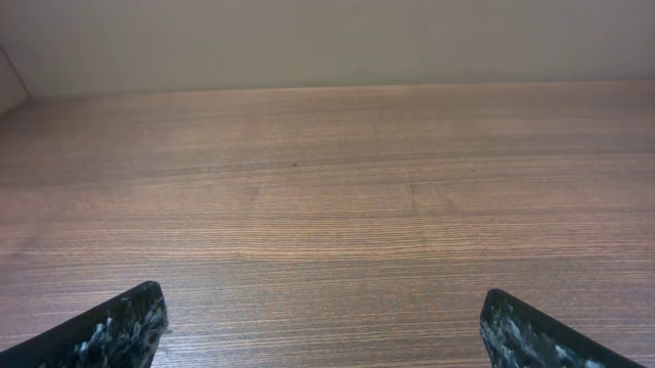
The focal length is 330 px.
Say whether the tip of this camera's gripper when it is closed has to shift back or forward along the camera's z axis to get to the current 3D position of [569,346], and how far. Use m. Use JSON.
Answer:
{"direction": "back", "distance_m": 0.032}

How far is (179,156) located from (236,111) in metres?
0.132

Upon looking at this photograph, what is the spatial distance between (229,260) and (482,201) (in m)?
0.249

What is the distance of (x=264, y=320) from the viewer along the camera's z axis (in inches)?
9.47

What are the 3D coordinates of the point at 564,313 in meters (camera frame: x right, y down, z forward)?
(0.170, 0.093, 0.237)

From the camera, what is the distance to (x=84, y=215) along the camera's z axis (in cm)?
33.8

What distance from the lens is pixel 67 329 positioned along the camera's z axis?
64mm

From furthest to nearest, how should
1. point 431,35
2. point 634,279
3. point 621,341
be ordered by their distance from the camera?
point 431,35 > point 634,279 > point 621,341

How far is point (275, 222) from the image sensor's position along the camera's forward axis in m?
0.320

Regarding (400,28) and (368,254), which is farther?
(400,28)

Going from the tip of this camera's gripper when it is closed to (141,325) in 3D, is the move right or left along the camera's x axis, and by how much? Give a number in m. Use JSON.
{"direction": "left", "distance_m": 0.046}

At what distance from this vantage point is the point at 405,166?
1.264 feet

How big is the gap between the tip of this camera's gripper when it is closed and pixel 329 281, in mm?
175

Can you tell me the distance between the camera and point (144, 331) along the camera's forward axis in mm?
85

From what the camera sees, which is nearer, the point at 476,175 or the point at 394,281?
the point at 394,281

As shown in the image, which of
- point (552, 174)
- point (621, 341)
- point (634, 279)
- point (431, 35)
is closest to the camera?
point (621, 341)

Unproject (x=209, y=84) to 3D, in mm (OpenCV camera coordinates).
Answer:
(-211, -179, 588)

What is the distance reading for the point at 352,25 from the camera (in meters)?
0.534

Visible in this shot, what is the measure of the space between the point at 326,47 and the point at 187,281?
0.436 metres

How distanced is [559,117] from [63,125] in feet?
2.410

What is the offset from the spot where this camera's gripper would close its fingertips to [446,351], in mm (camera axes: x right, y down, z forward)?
(80, 77, 123)

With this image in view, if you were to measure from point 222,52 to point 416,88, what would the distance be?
0.332m

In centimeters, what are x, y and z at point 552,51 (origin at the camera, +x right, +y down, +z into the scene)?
(38.2, -22.8, 56.1)

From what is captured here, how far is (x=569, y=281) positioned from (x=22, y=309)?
0.426m

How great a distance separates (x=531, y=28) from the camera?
538mm

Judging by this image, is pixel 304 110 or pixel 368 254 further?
pixel 304 110

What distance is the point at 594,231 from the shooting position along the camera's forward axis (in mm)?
297
